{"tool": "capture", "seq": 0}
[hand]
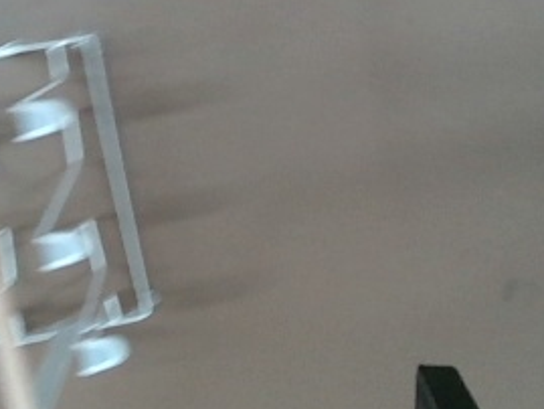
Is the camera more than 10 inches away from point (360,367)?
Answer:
Yes
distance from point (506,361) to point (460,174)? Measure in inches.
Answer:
7
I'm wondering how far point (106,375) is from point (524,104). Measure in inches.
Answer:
16
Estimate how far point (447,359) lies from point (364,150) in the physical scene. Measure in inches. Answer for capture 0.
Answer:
8
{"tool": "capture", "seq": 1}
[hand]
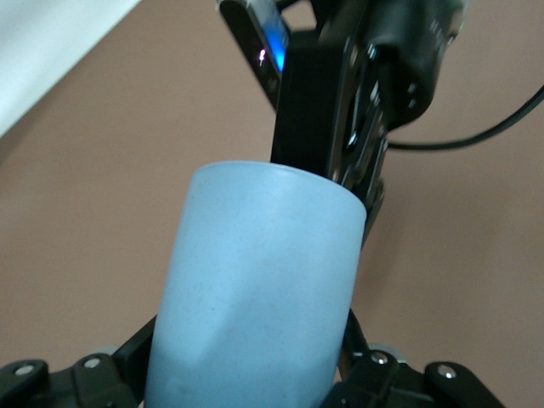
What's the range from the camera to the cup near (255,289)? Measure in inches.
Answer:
4
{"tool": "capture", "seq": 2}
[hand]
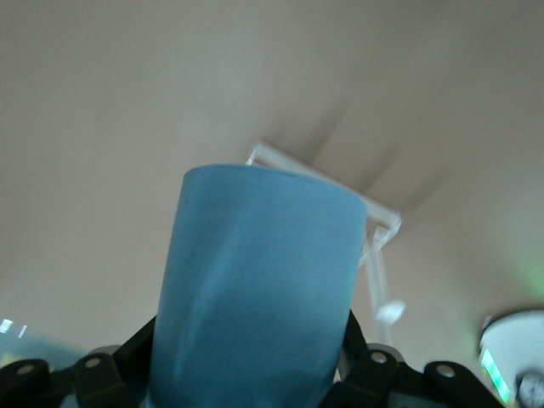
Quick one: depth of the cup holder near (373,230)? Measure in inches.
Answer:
19
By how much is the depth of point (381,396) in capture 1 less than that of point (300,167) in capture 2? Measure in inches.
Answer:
13
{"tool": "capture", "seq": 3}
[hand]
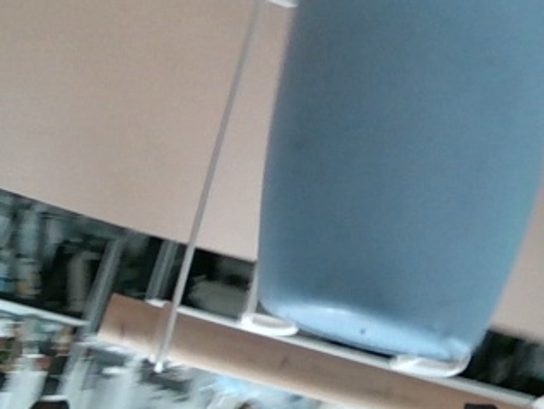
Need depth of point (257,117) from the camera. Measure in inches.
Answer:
18
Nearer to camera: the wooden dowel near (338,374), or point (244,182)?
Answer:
wooden dowel near (338,374)
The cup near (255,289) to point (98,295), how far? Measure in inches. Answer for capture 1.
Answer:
15
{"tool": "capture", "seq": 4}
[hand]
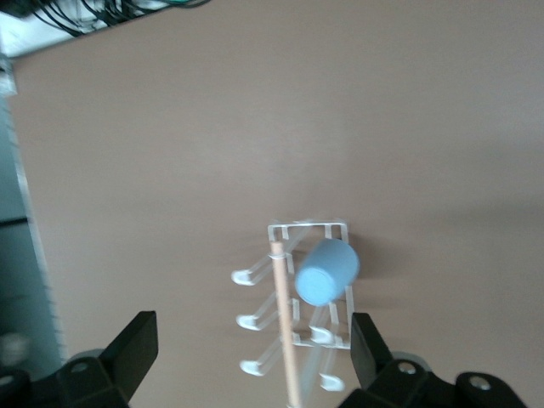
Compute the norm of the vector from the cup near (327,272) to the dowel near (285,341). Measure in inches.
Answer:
4
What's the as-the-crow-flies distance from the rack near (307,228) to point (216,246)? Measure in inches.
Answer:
7
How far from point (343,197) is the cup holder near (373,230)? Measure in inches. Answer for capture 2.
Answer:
15
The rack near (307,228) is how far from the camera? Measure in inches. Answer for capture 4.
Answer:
23
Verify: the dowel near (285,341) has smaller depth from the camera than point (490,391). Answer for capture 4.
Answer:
No
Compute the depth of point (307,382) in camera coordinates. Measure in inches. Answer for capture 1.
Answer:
4
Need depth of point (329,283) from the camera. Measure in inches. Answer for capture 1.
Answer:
4
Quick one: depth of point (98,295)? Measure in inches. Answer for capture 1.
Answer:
16
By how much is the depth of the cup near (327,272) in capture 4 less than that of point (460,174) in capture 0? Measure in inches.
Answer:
9
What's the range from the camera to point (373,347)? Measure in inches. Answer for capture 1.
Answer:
5
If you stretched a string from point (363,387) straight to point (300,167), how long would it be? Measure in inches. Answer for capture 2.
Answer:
14
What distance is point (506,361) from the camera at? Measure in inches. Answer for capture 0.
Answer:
27
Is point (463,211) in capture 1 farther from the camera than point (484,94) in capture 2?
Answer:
Yes
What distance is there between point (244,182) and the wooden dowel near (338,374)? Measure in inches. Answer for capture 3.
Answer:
16
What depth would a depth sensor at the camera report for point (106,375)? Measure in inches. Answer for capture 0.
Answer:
26
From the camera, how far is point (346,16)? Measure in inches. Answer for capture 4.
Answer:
20
